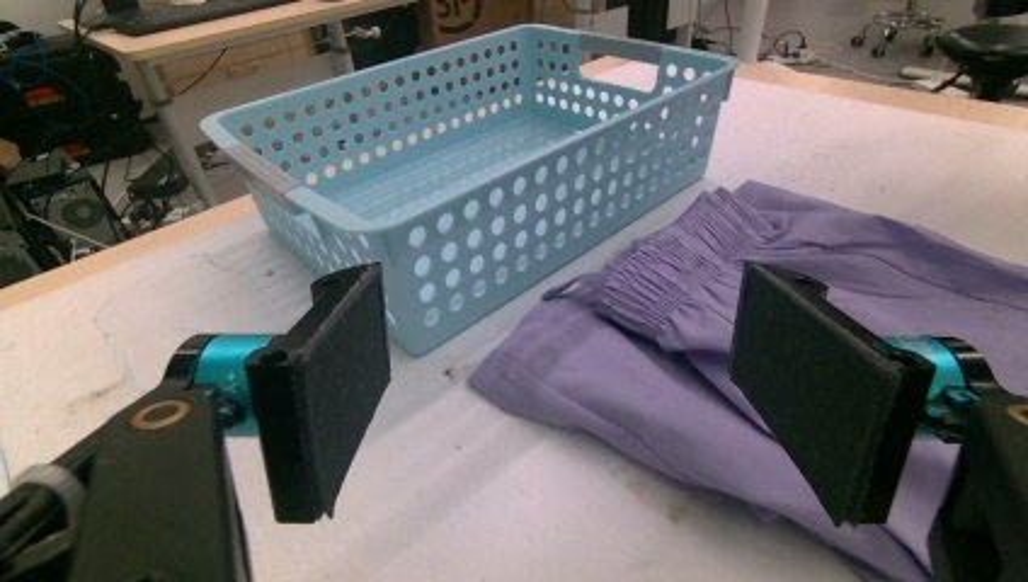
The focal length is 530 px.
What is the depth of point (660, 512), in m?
0.191
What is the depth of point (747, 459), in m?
0.187
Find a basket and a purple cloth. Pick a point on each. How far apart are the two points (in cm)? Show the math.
Basket: at (454, 163), depth ≈ 43.9 cm
Purple cloth: at (915, 284), depth ≈ 27.6 cm
Difference in the image plane ≈ 28.1 cm
Depth difference = 43.9 - 27.6 = 16.3 cm
Distance = √(difference in the image plane² + depth difference²) = √(28.1² + 16.3²) = 32.5 cm
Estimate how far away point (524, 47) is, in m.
0.470
